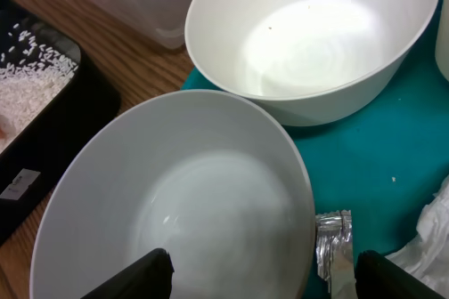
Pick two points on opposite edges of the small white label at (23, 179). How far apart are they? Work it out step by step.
Real size: about 2.2 cm
Edges: (7, 198), (32, 170)
Apparent size = sqrt((32 - 7)^2 + (198 - 170)^2) = 38 px
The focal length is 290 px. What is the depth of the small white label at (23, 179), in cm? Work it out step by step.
Depth = focal length * real size / apparent size = 290 * 2.2 / 38 = 16.8 cm
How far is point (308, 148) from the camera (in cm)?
15.8
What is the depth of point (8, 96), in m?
0.231
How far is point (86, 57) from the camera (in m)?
0.182
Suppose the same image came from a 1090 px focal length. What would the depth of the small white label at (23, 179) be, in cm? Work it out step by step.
Depth = focal length * real size / apparent size = 1090 * 2.2 / 38 = 63.1 cm
